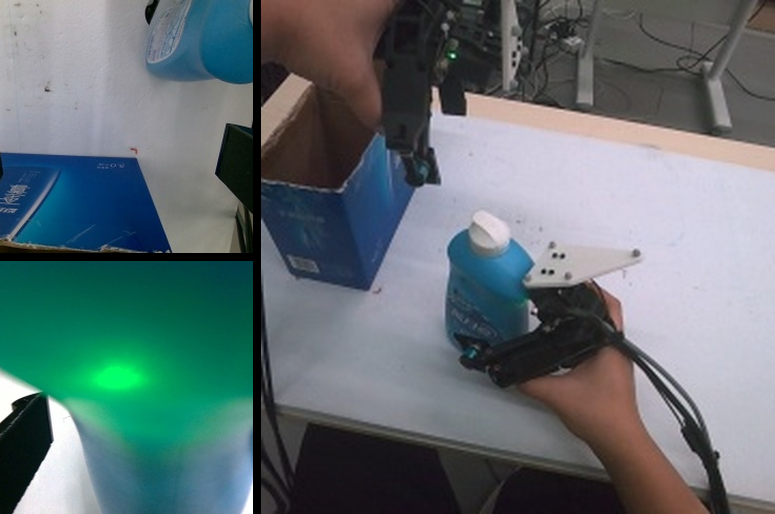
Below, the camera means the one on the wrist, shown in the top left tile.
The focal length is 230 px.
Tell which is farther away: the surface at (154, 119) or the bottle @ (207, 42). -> Farther: the surface at (154, 119)
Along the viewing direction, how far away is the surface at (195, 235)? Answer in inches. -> Depth: 13.5 inches.
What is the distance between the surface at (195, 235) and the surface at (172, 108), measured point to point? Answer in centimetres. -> About 18.7 centimetres, straight-line.
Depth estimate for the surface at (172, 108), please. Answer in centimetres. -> 29.6 centimetres from the camera.
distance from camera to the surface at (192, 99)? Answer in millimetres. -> Somewhere near 297 millimetres.
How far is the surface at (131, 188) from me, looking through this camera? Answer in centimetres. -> Its depth is about 22.6 centimetres.
